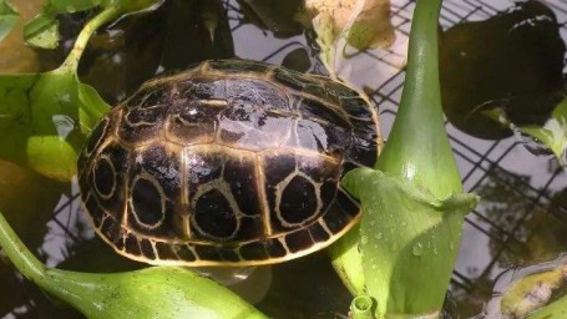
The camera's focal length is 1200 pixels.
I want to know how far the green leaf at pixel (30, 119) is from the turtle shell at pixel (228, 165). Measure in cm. 11.3
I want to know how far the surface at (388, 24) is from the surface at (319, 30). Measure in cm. 4.2
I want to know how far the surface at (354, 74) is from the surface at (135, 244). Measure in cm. 16.1
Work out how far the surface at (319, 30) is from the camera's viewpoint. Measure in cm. 63.5
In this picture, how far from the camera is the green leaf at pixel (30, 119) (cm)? 58.1
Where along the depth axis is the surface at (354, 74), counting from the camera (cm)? 63.6
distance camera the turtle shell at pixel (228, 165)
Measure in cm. 52.9
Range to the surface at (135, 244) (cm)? 55.2
